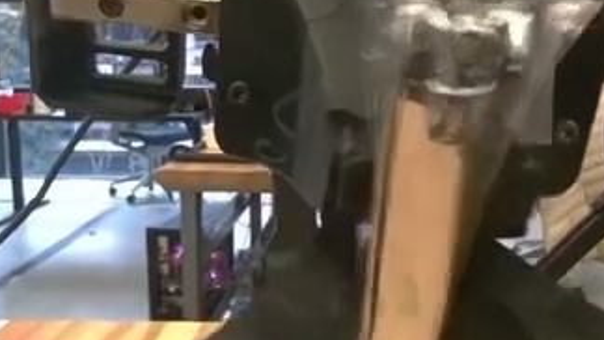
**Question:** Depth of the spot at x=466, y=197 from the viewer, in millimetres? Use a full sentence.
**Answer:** Measured from the camera, the spot at x=466, y=197 is 71 millimeters away.

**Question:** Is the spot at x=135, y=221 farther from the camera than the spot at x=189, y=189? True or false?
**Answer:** true

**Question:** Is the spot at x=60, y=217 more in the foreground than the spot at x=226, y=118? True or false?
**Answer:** false

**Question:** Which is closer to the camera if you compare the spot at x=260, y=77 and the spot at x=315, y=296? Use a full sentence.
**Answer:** In the depth comparison of the spot at x=260, y=77 and the spot at x=315, y=296, the closer one is the spot at x=315, y=296.

